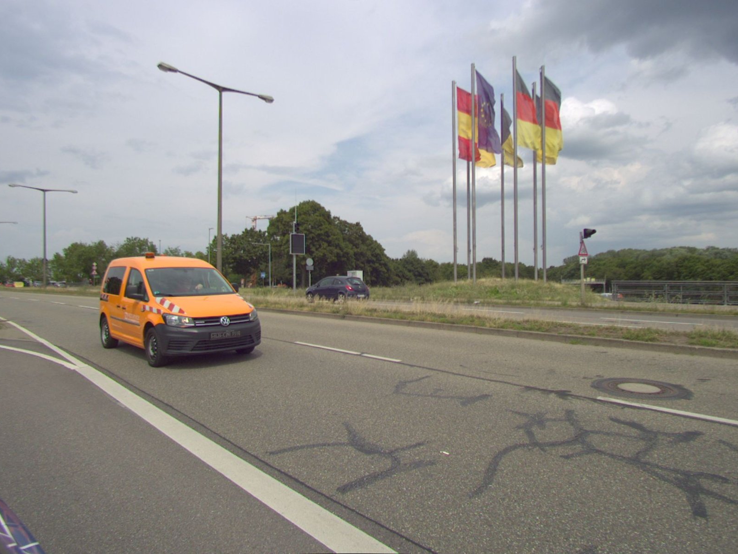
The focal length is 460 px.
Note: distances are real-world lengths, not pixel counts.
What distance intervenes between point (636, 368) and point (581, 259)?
51.8 feet

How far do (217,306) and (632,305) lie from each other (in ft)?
66.1

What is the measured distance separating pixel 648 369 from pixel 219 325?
6.93 meters

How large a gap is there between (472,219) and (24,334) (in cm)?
3407

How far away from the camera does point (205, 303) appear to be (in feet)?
28.1

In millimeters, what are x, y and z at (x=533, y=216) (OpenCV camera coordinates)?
(15744, -5611, 44386)

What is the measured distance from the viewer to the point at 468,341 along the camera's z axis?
9546 mm

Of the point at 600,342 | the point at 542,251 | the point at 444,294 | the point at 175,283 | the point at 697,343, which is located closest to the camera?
the point at 697,343

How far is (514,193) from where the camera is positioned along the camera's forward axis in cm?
3915

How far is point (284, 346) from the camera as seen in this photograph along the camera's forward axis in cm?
934

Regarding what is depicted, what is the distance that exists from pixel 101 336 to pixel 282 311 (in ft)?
24.5

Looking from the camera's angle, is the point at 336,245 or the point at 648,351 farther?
the point at 336,245

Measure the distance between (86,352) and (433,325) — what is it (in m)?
7.56

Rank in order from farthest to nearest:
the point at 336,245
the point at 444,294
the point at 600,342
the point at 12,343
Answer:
the point at 336,245 > the point at 444,294 > the point at 12,343 > the point at 600,342

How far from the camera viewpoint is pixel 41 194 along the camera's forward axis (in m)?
45.0

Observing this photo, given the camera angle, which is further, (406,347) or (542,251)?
(542,251)

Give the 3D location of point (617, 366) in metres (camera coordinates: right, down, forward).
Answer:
(3.66, 1.28, 6.90)

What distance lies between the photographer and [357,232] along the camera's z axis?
71.6 meters

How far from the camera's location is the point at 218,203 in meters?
21.2

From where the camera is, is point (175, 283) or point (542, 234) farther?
point (542, 234)

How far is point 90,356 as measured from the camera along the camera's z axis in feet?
28.5

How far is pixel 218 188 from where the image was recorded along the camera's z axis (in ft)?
69.6

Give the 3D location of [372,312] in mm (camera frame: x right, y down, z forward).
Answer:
(124, 1074, 14251)
